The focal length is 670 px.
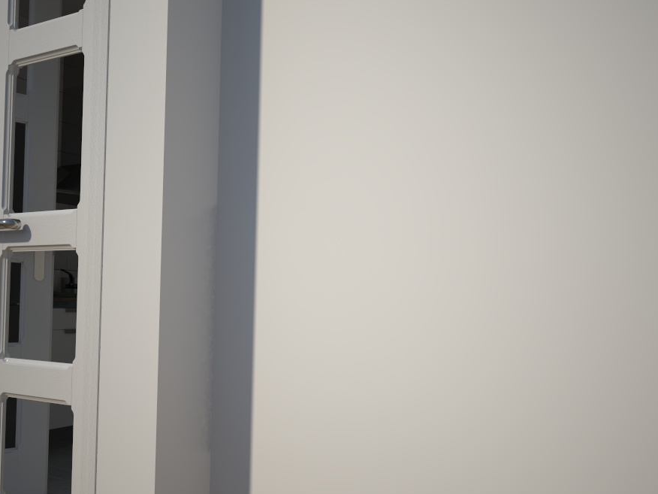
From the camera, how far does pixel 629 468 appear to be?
1272mm

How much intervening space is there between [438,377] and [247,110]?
87 cm

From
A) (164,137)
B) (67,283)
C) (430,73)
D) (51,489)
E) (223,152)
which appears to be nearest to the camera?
(430,73)

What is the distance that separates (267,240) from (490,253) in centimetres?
59

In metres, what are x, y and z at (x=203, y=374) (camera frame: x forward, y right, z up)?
(1.76, -0.34, -0.34)

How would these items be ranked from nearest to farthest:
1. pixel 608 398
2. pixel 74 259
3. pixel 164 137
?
pixel 608 398 < pixel 164 137 < pixel 74 259

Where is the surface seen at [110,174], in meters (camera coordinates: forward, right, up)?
(1.75, -0.57, 0.19)

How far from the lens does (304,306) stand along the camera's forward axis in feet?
5.47

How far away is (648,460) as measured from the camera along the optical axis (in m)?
1.26

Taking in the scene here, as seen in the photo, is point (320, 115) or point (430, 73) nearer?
point (430, 73)

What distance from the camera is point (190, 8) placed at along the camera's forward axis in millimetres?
1763

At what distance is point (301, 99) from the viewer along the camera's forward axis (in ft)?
5.65

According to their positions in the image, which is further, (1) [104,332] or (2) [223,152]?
(2) [223,152]

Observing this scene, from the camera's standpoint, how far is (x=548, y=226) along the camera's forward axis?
1391mm

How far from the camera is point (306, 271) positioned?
1.67 meters

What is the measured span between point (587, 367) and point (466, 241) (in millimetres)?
364

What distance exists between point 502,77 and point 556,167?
0.24 meters

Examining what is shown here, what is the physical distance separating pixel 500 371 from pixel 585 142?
1.66 feet

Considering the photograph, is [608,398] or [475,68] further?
[475,68]

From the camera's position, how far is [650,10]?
1.33 m

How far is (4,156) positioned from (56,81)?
2.88 feet

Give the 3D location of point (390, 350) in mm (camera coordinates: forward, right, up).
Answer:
(1542, 143, -240)

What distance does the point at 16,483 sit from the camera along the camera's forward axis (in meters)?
2.62
